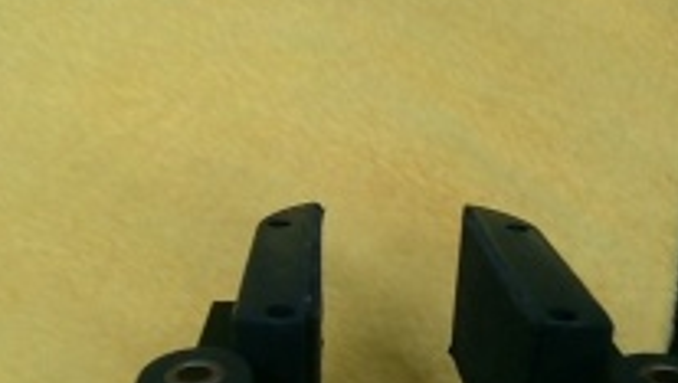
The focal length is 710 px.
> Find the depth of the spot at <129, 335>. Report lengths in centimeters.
Approx. 12.4 cm.
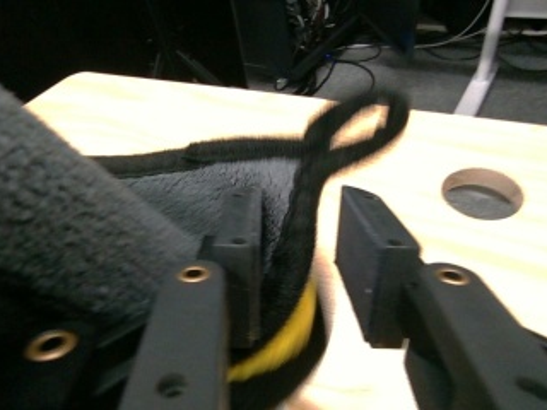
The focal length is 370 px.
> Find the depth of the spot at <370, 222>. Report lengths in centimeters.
Approx. 8.3 cm.
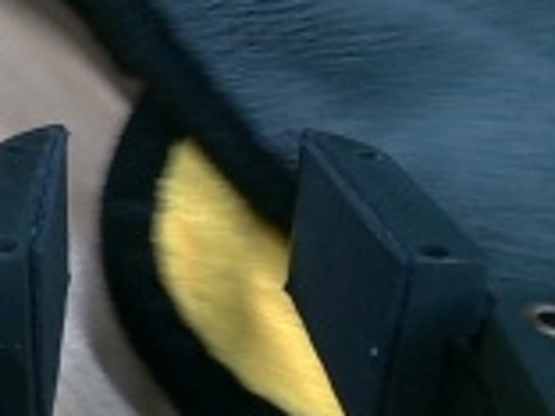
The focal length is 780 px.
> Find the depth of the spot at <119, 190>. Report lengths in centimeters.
Approx. 12.2 cm.
